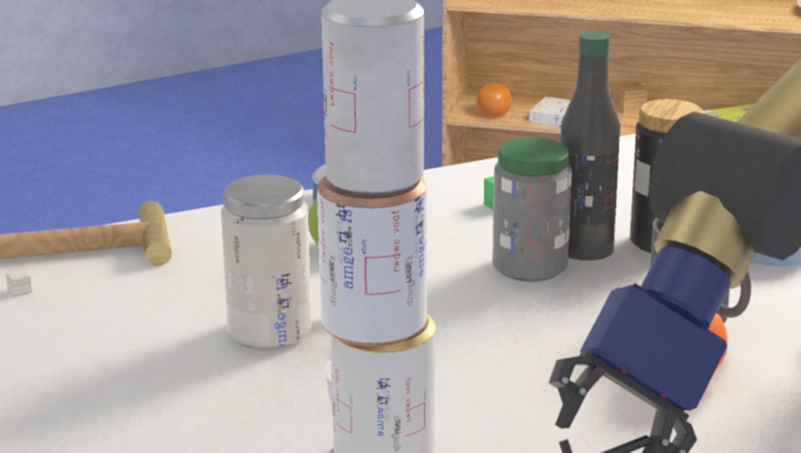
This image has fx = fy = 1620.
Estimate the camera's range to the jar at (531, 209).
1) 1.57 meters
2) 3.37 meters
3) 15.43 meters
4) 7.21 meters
1
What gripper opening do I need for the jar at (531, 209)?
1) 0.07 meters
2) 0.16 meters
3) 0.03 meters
1
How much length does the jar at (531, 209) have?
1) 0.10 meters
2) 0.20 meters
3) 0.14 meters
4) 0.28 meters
3
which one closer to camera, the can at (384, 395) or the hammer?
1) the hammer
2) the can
2
